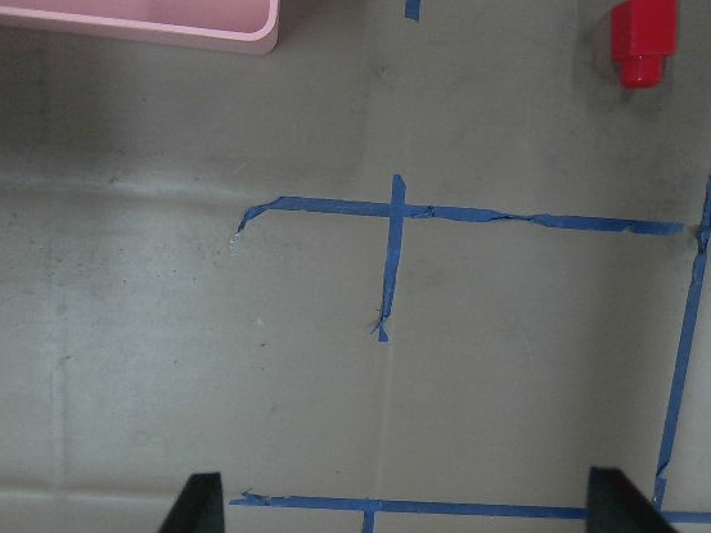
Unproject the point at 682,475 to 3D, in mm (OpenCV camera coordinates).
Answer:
(272, 175, 495)

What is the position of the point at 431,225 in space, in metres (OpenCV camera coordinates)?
(0.057, -0.031, 0.448)

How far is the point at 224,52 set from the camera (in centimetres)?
41.9

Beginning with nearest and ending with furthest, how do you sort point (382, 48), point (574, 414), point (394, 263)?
point (382, 48) → point (394, 263) → point (574, 414)

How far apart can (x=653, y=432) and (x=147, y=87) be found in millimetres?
474

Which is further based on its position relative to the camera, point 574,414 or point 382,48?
point 574,414

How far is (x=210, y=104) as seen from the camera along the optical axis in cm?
42.5

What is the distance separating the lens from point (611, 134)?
44.2cm

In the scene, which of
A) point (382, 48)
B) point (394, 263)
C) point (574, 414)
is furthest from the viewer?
point (574, 414)

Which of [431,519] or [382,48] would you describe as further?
[431,519]

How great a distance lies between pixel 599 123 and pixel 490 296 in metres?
0.150

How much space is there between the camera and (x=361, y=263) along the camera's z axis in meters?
0.451

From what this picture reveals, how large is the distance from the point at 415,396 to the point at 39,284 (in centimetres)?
29.7

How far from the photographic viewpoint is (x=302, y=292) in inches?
17.83

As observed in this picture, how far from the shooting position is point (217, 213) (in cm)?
43.9

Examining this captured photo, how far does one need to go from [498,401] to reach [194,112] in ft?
1.046

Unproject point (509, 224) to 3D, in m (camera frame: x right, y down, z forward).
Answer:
(0.116, -0.032, 0.451)

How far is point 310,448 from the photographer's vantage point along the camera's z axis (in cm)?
47.6

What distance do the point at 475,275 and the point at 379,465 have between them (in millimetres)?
171

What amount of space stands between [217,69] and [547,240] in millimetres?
272

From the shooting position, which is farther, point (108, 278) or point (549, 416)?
point (549, 416)

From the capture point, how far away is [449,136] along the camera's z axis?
43.7 centimetres

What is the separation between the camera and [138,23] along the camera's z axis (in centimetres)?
32.3
